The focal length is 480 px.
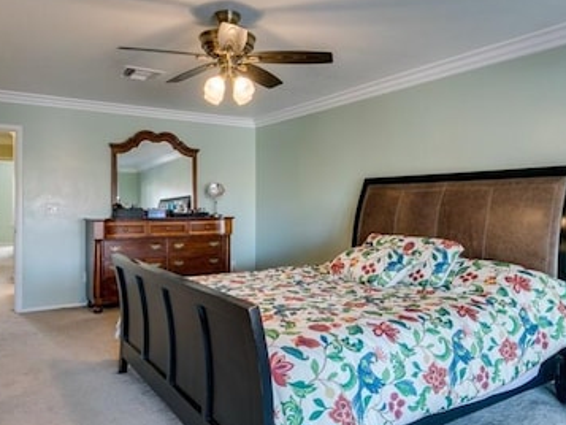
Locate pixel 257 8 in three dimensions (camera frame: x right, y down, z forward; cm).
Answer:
(-16, -125, 288)

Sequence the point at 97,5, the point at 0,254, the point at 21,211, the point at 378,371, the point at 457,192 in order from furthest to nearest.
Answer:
the point at 0,254
the point at 21,211
the point at 457,192
the point at 97,5
the point at 378,371

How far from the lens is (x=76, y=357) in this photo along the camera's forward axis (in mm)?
3893

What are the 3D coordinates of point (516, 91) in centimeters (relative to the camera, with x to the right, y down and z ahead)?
(177, -93, 362)

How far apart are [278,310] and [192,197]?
13.2 ft

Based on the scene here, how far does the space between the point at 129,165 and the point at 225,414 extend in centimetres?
439

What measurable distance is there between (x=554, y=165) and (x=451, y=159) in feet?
2.80

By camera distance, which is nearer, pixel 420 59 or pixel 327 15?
pixel 327 15

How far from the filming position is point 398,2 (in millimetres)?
2824

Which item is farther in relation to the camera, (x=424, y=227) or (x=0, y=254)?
(x=0, y=254)

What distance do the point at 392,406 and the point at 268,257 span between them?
439 cm

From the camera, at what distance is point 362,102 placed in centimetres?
494

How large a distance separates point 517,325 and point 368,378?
45.7 inches

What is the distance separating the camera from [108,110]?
227 inches

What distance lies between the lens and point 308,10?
2.92 metres

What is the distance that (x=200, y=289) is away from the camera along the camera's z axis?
227 centimetres

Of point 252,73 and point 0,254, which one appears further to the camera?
point 0,254

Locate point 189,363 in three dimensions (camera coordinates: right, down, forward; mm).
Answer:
(-497, 799, 2581)

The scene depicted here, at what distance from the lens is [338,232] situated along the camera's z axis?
5.30m

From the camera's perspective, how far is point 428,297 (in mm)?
2954

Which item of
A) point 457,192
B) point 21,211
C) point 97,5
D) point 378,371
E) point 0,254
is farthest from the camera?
point 0,254

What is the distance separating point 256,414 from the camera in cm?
194

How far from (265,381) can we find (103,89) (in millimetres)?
4120
